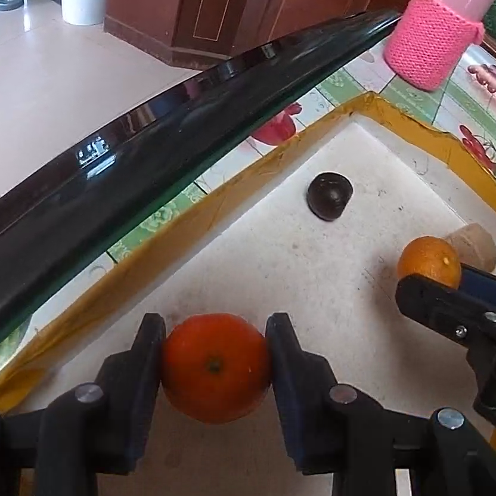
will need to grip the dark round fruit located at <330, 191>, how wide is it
2cm

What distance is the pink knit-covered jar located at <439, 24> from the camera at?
26cm

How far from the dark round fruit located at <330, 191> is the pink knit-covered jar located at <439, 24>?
25cm

